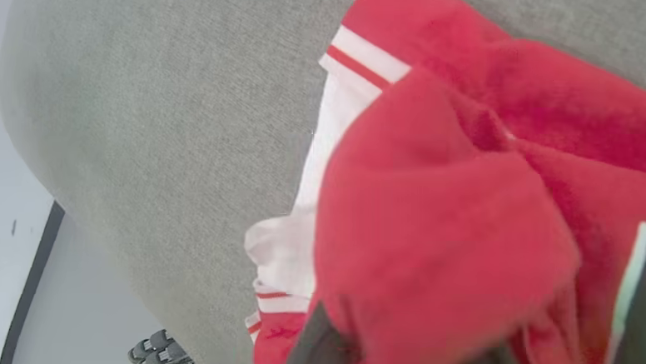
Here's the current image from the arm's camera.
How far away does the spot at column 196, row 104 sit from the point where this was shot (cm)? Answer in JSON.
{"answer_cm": 24}
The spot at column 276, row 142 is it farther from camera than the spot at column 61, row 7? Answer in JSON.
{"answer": false}
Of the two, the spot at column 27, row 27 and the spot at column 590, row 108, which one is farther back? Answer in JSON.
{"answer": "spot at column 27, row 27"}
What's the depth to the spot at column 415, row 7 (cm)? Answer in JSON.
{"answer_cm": 13}
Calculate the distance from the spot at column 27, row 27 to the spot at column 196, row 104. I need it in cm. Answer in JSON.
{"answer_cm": 24}
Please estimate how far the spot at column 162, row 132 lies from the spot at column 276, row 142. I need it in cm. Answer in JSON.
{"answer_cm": 9}
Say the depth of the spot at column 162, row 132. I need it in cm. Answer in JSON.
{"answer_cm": 26}
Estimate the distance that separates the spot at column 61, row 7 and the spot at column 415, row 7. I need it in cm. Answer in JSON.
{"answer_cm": 32}
